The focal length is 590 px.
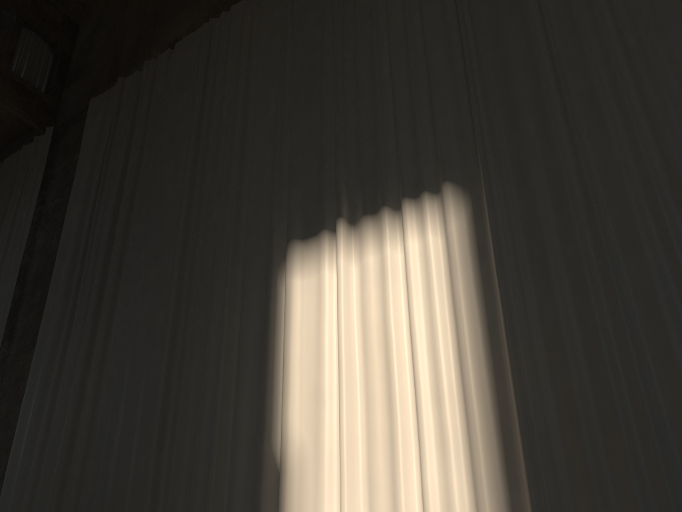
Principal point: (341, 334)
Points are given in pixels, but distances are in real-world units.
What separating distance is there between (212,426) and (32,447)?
114 inches

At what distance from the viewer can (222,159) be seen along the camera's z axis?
681 centimetres

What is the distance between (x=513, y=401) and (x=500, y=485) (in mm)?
547

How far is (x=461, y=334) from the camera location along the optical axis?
427 cm

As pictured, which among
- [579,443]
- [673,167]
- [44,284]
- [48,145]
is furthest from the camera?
[48,145]

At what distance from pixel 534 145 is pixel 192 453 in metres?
3.96

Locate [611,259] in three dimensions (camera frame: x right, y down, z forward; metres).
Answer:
(1.79, -0.50, 3.87)

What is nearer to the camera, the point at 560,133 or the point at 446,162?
the point at 560,133

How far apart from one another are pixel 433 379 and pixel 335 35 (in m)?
4.20

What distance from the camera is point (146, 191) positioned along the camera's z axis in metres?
7.46

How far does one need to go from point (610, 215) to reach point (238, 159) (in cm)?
409

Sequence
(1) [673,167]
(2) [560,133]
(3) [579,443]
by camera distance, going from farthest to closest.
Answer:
(2) [560,133] > (1) [673,167] > (3) [579,443]

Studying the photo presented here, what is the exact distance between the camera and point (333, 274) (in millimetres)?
5272

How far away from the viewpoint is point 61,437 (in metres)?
6.66

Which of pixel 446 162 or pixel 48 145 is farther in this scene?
pixel 48 145

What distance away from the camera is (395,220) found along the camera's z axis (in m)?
5.11

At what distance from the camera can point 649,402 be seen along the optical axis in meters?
3.44

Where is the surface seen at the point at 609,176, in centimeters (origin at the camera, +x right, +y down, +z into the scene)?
(190, -112, 414)

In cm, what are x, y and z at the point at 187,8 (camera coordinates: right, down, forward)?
(-238, -506, 907)

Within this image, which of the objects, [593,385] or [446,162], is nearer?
[593,385]

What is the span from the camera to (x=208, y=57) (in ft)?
25.6

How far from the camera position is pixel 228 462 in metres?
5.20

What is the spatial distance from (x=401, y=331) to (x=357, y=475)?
3.82 ft
